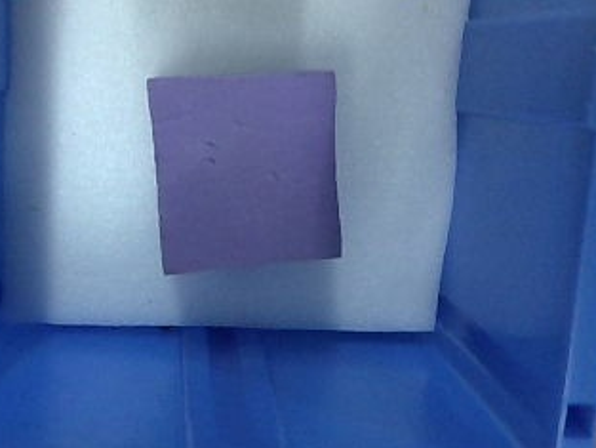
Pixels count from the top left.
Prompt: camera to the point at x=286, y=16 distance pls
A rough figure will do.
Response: The point at x=286, y=16 sits about 0.33 m away.

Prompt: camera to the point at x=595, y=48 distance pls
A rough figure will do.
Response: The point at x=595, y=48 sits about 0.24 m away.

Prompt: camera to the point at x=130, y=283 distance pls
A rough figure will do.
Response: The point at x=130, y=283 sits about 0.33 m away.

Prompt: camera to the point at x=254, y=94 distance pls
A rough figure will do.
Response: The point at x=254, y=94 sits about 0.28 m away.

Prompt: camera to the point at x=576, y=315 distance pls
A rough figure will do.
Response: The point at x=576, y=315 sits about 0.25 m away.

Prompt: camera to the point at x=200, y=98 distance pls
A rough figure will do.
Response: The point at x=200, y=98 sits about 0.28 m away.

